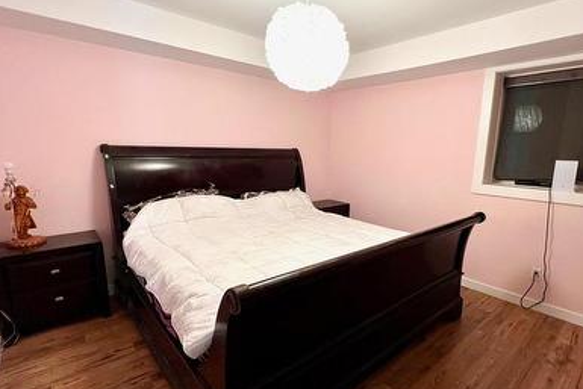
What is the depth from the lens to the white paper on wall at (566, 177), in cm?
254.5
